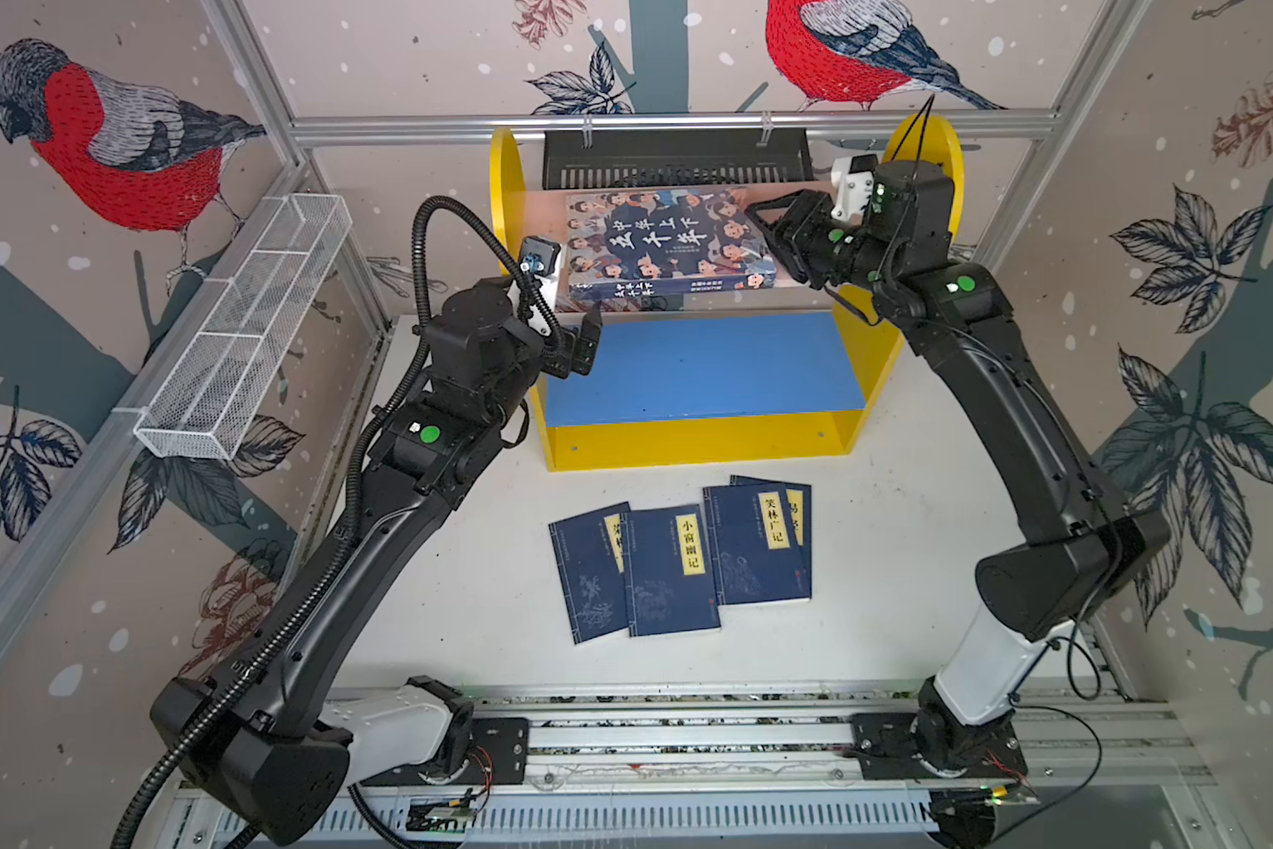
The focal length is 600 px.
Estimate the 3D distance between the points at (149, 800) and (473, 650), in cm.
50.7
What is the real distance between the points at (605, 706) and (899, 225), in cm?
69.0
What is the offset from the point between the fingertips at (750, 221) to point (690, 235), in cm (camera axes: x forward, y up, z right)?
0.0, -1.7, -7.2
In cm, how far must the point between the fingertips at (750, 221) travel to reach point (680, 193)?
10.6
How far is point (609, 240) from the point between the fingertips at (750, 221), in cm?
17.0
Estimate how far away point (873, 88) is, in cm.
93.0
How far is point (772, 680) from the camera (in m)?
0.810
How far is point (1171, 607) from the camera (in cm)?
76.4
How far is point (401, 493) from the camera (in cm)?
45.6
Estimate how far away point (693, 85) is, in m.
0.932
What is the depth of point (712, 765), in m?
0.737
